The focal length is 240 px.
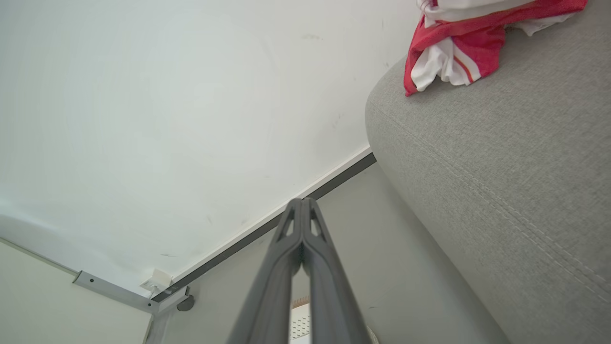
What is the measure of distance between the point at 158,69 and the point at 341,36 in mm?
455

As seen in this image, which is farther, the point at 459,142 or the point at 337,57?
the point at 337,57

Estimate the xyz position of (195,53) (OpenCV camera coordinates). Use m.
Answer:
(-0.260, -0.326, 0.547)

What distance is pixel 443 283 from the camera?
0.451 meters

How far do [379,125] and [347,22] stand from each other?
1.140 feet

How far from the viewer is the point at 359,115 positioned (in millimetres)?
690

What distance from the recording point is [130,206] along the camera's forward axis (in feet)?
2.523

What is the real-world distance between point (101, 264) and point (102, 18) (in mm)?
891

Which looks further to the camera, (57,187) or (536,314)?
(57,187)

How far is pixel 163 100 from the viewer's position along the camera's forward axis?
23.52 inches

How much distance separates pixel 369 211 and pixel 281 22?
0.535 meters

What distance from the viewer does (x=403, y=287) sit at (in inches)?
19.38

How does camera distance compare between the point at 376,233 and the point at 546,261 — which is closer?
the point at 546,261

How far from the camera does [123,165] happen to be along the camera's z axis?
68.4cm

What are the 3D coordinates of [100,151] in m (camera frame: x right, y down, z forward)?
(-0.588, -0.110, 0.651)

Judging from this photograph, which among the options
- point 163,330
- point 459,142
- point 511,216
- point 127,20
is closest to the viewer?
point 511,216

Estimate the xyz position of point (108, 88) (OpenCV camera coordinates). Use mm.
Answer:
(-491, -254, 562)

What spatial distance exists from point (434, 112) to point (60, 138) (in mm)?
901

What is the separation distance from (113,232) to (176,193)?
31.6 centimetres

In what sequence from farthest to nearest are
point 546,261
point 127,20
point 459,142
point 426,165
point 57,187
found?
point 57,187 → point 127,20 → point 426,165 → point 459,142 → point 546,261

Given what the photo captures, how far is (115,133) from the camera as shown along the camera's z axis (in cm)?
62.8

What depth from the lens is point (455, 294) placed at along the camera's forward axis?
1.401ft

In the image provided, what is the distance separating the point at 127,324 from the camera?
794 millimetres
